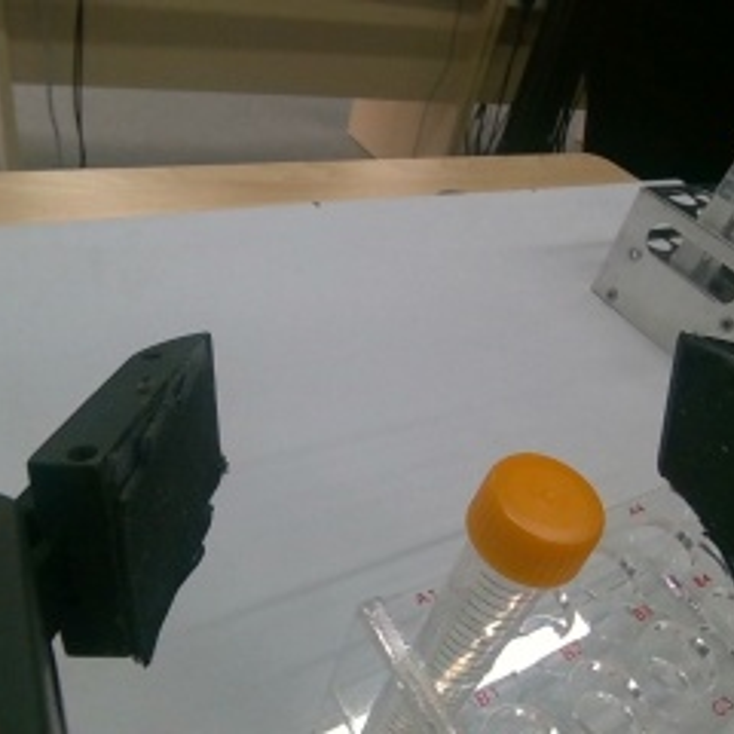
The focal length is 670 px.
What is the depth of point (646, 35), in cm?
135.5
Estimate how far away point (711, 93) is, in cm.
124.1
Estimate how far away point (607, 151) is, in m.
1.500
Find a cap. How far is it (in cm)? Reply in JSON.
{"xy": [536, 521], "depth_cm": 10.6}
